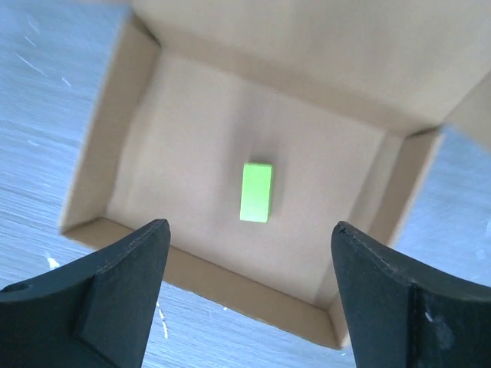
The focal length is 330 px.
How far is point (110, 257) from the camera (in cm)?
9.9
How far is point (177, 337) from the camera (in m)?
0.338
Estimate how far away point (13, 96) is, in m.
0.337
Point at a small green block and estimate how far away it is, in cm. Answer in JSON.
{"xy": [257, 172], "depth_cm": 28.5}
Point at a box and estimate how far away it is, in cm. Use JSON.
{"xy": [307, 87], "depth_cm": 28.0}
